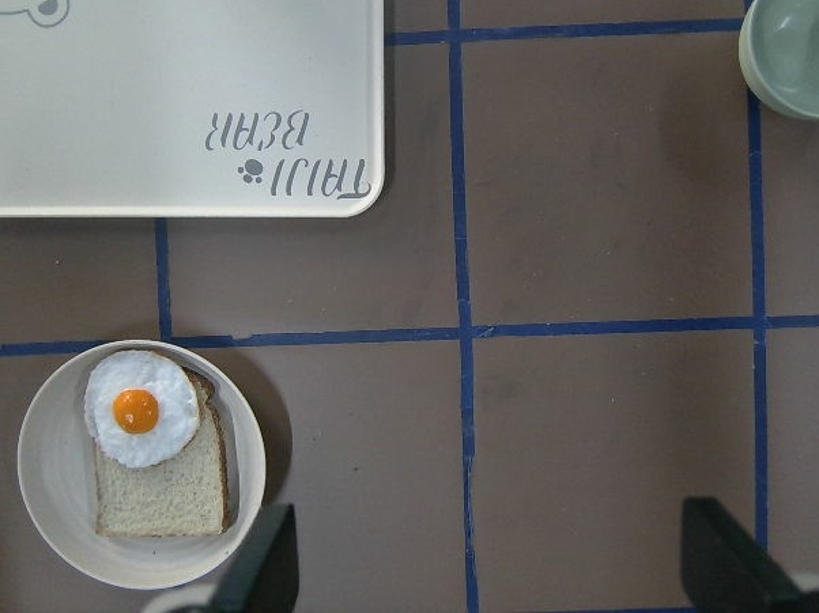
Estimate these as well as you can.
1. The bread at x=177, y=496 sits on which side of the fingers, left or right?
left
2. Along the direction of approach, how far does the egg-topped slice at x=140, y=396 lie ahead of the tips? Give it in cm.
32.9 centimeters
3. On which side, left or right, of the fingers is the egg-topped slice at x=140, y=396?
left
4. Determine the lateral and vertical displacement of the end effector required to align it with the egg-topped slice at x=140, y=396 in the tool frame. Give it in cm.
left 24.6 centimeters, down 5.8 centimeters
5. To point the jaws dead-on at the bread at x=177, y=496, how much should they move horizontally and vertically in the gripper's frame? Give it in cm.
left 22.4 centimeters, down 14.3 centimeters
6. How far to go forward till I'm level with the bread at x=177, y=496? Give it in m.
0.336 meters
